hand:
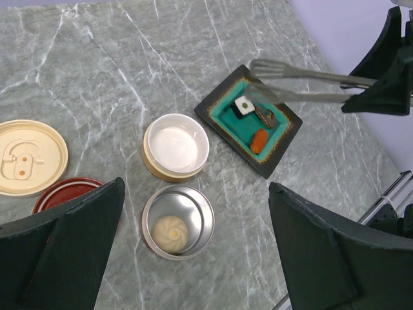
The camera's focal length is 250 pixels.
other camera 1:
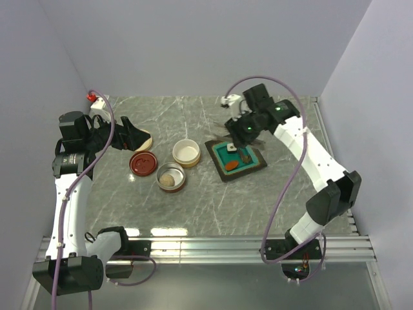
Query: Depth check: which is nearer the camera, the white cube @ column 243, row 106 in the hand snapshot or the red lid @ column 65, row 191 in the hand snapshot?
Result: Should be the red lid.
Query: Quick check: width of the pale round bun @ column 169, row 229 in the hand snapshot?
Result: I'd say 5.3 centimetres.
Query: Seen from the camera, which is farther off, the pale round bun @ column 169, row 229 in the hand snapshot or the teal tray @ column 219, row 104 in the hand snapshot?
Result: The teal tray.
